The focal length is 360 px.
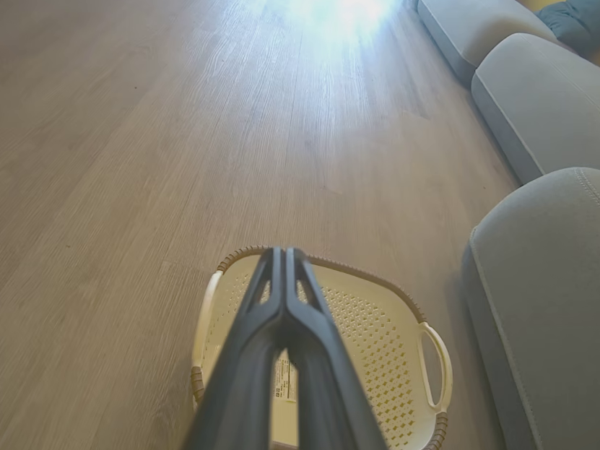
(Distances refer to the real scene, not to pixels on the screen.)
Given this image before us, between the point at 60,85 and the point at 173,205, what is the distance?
426 millimetres

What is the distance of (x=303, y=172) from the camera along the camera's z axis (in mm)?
871

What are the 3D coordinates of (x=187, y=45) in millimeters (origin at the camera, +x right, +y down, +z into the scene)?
(-354, -564, 1084)

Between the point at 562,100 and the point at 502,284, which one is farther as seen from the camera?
the point at 562,100

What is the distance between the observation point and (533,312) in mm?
542

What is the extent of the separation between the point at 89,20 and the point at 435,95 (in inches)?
52.32

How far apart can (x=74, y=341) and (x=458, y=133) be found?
137.1 centimetres

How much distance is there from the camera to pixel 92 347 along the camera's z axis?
18.52 inches

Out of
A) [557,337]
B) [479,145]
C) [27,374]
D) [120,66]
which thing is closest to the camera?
[27,374]

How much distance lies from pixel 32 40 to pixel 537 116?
1.533m

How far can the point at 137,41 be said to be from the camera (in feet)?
3.280

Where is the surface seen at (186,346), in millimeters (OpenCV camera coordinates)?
(-165, 176, 514)

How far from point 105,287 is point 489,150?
138.3 centimetres

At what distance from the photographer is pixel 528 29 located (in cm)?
157.4

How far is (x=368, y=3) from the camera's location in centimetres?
220.2

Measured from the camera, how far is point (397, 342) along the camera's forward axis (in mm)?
524

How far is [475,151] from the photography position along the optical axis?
1327 mm

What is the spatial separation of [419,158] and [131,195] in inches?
33.68

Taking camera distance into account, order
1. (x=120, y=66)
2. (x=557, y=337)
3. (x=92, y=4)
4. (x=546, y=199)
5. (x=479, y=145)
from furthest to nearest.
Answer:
(x=479, y=145) → (x=92, y=4) → (x=120, y=66) → (x=546, y=199) → (x=557, y=337)

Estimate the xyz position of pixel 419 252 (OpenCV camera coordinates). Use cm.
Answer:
(27.9, 6.4, 83.5)

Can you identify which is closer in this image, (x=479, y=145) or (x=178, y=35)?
(x=178, y=35)

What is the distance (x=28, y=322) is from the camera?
463mm

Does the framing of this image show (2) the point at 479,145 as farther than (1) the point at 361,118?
Yes
